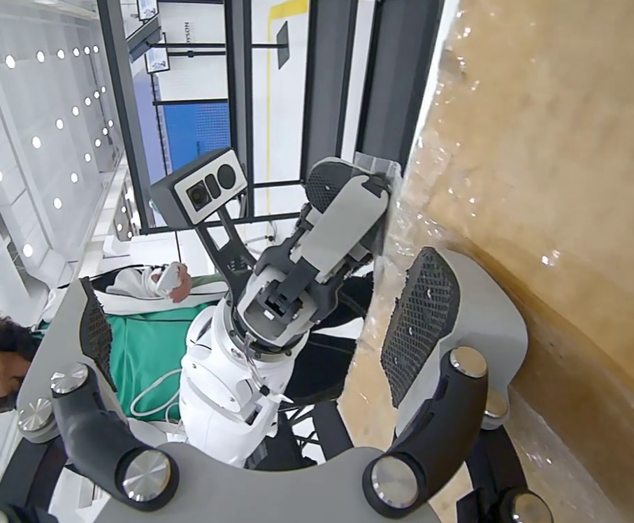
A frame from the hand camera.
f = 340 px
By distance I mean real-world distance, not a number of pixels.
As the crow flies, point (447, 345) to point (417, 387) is 0.012m.
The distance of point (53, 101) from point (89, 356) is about 6.254m.
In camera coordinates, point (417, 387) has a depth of 0.078m.
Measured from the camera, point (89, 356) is 0.085m away.
